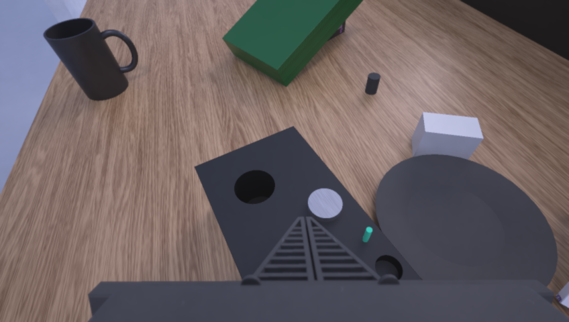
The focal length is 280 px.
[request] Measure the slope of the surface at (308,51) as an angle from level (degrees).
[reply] 90 deg.
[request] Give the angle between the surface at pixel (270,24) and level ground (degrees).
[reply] 24 deg.
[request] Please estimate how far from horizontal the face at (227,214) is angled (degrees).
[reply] 0 deg.
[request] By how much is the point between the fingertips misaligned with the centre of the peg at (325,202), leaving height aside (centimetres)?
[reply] 6.2 cm.
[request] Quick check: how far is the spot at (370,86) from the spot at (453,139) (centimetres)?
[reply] 15.4 cm.
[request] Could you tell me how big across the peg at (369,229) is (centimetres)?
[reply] 0.4 cm.
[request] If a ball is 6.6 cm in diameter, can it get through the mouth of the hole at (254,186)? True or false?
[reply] False.
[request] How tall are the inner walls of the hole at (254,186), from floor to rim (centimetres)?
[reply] 4.6 cm.
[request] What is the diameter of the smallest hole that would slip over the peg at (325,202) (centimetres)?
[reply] 2.7 cm.
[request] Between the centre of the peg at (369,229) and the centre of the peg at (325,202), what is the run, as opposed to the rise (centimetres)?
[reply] 4.0 cm.
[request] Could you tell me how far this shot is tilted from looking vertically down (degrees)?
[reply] 40 deg.
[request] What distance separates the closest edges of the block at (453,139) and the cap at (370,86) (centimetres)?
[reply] 10.1 cm.
